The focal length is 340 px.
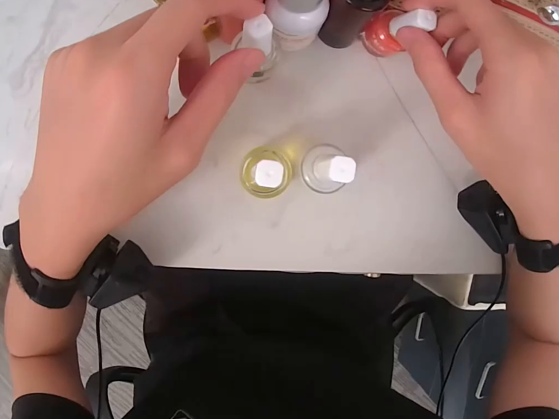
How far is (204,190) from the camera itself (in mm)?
243

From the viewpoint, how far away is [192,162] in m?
0.15

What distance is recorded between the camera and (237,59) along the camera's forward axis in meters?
0.15

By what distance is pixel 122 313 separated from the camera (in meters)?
1.02

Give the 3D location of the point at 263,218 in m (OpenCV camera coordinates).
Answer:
(-0.012, 0.007, 0.248)

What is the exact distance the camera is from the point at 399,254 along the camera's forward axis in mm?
258

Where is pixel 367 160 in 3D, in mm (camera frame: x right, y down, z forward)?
(66, -38, 248)

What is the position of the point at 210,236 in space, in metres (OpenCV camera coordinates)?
(-0.051, 0.020, 0.249)

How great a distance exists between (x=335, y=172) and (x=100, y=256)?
0.16m

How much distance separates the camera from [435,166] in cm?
25.5

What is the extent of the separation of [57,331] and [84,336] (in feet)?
3.43

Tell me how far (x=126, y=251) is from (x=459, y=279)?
46.4 centimetres

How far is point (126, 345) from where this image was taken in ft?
3.29

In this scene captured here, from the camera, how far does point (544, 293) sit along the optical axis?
222 millimetres

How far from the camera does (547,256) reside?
175 mm
